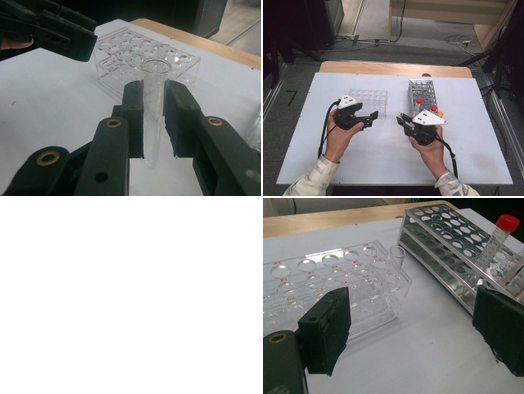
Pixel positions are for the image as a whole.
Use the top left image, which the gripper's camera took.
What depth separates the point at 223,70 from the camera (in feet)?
1.119

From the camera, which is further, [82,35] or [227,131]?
[82,35]

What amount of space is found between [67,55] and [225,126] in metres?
0.119

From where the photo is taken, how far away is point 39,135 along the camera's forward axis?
0.249 meters

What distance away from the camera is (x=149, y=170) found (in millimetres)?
207

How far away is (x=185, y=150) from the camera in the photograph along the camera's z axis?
0.081 m

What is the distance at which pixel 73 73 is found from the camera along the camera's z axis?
1.160ft

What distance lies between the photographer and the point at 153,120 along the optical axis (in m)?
0.097

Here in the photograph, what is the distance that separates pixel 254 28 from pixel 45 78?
2617 millimetres

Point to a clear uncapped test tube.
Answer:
(153,122)

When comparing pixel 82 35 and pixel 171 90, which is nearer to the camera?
pixel 171 90

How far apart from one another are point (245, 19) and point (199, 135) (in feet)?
9.882

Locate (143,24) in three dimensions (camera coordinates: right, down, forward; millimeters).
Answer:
(44, -233, 564)

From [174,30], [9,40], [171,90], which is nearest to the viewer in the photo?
[171,90]

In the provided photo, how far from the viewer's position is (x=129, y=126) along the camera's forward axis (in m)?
0.078

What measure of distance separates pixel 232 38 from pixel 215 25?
308 mm

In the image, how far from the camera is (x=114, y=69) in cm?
29.8

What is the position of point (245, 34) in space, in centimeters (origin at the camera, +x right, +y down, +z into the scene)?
(137.7, -75.5, 202.1)
